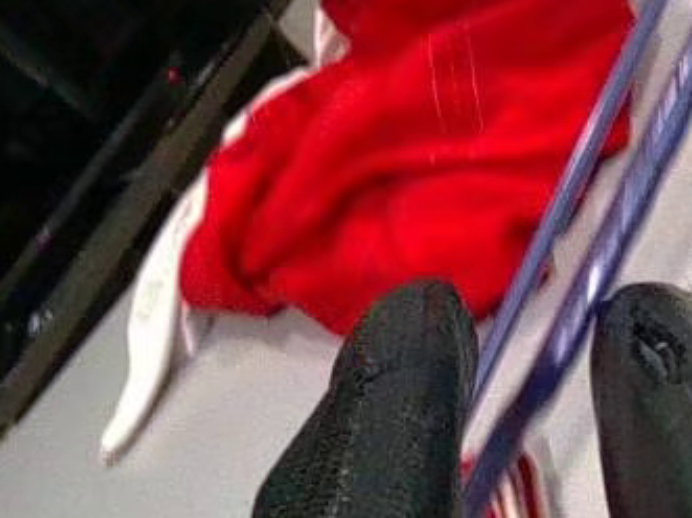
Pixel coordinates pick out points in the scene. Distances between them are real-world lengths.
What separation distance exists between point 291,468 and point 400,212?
246 millimetres

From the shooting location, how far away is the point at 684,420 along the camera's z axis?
6.9 centimetres

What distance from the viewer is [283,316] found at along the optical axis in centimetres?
44.2

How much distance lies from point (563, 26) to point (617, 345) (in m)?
0.236

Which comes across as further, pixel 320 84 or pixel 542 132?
pixel 320 84

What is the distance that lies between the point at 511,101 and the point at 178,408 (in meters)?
0.267

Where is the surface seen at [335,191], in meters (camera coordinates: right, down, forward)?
(-0.003, -0.026, 0.341)

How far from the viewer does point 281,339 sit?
42.7 centimetres

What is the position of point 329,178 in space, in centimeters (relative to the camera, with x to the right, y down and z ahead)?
(-0.6, -3.2, 34.7)

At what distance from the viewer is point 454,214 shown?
0.958ft

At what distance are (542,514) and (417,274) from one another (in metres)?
0.110

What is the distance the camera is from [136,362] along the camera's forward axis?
0.562 m

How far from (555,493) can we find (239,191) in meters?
0.264

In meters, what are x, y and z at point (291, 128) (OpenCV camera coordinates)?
(-0.026, -0.065, 0.434)

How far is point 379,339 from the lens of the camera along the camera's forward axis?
8.4 centimetres

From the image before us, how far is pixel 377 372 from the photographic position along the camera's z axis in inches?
3.04

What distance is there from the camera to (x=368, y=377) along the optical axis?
7.7 cm

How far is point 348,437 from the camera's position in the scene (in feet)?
0.229

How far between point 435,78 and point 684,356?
0.837ft
